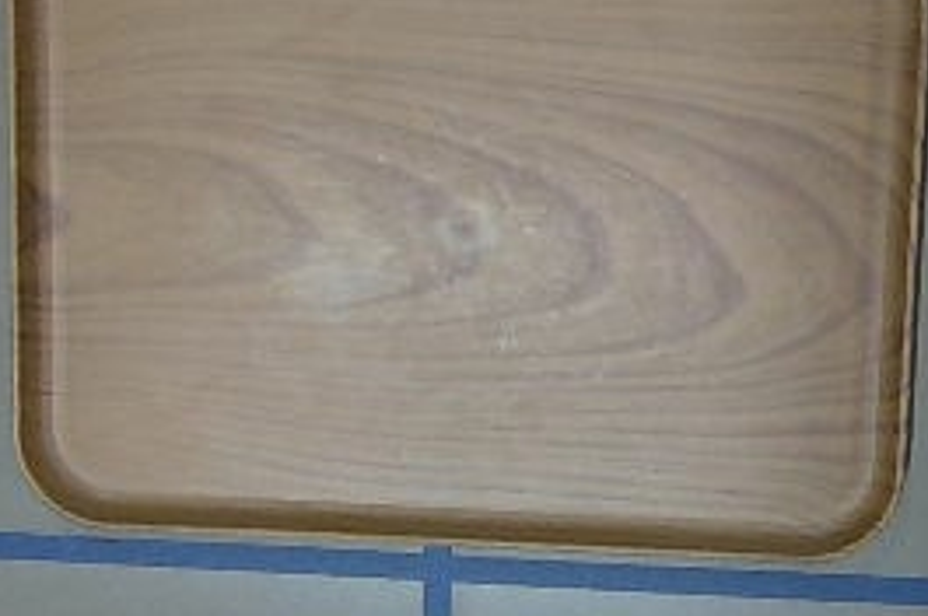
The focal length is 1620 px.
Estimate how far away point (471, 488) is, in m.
0.570
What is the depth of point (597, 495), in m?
0.569
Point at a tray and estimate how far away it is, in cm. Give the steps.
Location: (449, 218)
Edges: (20, 204), (916, 239)
Size in pixels = √((916 − 20)² + (239 − 204)²) = 897 px
Real size ≈ 31.0 cm
Depth = focal length × real size ÷ size in pixels = 1620 × 31.0 ÷ 897 = 56.0 cm
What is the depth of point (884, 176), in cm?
55.2
